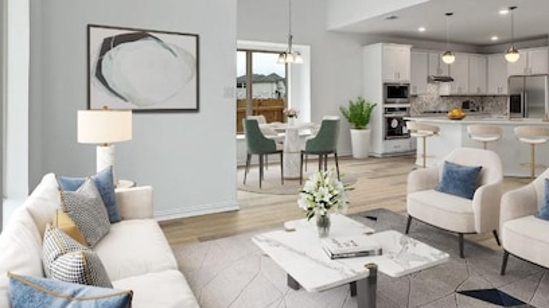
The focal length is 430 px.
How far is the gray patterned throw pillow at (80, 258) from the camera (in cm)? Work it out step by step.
Endpoints: (42, 266), (104, 266)
Actual size ≈ 21.3 cm
Size in pixels = 104 − 42 = 62 px
Depth = focal length × actual size / size in pixels = 430 × 21.3 / 62 = 147.7 cm
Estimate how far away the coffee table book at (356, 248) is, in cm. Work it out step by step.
Endpoints: (323, 250), (380, 244)
Actual size ≈ 32.6 cm
Size in pixels = √((380 − 323)² + (250 − 244)²) = 57 px
Depth = focal length × actual size / size in pixels = 430 × 32.6 / 57 = 245.9 cm
